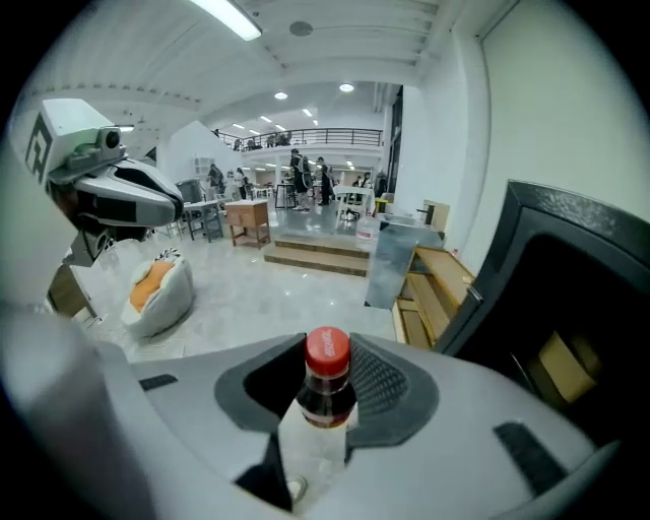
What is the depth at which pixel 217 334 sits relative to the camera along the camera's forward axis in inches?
39.73

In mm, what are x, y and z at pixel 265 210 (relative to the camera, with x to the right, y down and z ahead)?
(-1075, -848, 2439)

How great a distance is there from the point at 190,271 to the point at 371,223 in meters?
2.17

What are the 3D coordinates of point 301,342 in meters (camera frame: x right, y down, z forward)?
(-0.019, 0.057, 0.098)

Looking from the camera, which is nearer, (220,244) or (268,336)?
(268,336)

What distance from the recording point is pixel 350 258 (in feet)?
6.94

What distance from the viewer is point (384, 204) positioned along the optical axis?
9.764ft

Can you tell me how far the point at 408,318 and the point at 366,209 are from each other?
70.45 inches

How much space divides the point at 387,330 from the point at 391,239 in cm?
75.1

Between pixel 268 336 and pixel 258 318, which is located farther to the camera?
pixel 258 318

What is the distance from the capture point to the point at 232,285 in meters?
1.57

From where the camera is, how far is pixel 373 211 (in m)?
2.32

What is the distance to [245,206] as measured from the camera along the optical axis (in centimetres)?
215.7

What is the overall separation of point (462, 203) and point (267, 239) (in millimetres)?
2733

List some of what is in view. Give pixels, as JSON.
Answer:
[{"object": "bottle", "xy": [326, 391]}, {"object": "fridge", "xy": [569, 334]}]

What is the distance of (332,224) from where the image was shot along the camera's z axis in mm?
3071

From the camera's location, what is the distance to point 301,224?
2.98 m

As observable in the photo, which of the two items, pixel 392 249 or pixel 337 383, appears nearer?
pixel 337 383
